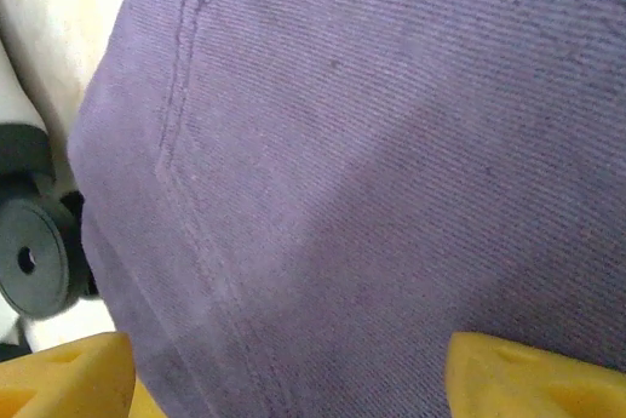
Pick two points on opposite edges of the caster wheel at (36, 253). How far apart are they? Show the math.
Physical span ≈ 5.3 cm
Edges: (24, 199), (51, 315)
Span in pixels = √((51 - 24)² + (315 - 199)²) = 119 px
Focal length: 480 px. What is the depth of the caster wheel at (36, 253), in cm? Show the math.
Depth = focal length × physical span / span in pixels = 480 × 5.3 / 119 = 21.4 cm
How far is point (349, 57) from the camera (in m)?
0.102
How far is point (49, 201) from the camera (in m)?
0.213
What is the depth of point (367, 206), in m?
0.104
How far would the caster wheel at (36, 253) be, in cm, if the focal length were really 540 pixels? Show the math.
Depth = focal length × physical span / span in pixels = 540 × 5.3 / 119 = 24.1 cm
